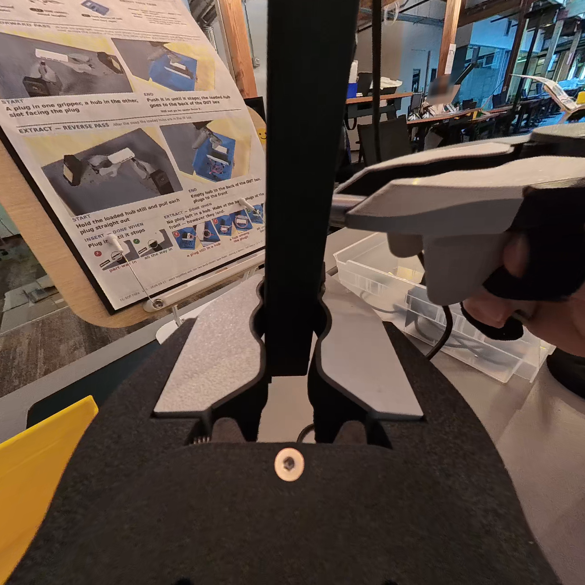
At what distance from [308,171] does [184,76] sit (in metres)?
0.400

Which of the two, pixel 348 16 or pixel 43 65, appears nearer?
pixel 348 16

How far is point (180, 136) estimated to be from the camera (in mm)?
326

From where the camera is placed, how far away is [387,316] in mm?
413

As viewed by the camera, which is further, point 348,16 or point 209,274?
point 209,274

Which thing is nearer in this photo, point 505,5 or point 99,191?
point 99,191

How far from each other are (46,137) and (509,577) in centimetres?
41.3

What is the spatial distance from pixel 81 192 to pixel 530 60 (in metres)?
7.777

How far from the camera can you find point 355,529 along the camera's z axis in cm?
4.1

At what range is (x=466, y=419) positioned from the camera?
0.062 m

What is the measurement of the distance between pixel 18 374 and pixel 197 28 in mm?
2149

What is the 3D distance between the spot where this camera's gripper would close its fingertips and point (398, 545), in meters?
0.117

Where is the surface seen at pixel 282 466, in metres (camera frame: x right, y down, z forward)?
(-0.002, 0.036, 0.051)

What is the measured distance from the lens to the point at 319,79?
0.199ft

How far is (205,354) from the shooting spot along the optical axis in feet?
0.257

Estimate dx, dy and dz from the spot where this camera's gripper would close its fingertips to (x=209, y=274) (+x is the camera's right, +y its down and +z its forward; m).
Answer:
(-0.117, -0.017, 0.203)

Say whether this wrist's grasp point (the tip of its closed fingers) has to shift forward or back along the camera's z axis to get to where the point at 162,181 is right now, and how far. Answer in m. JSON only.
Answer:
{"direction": "forward", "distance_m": 0.170}

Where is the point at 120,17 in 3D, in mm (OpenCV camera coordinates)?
(-225, -359, 320)

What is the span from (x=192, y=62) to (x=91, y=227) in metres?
0.275

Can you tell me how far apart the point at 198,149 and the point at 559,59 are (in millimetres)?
8050

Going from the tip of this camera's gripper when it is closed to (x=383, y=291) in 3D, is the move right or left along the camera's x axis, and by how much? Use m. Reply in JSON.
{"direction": "right", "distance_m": 0.144}

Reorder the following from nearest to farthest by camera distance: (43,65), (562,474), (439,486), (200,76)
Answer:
1. (439,486)
2. (562,474)
3. (43,65)
4. (200,76)

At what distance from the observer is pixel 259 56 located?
167.06 inches

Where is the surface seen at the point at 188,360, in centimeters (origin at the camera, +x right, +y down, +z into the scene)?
(-3.2, 2.1, 7.6)

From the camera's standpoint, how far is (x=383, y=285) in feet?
1.244

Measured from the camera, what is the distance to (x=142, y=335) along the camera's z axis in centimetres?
48.2

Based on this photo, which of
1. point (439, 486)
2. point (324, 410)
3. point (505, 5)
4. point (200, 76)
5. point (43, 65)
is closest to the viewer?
point (439, 486)
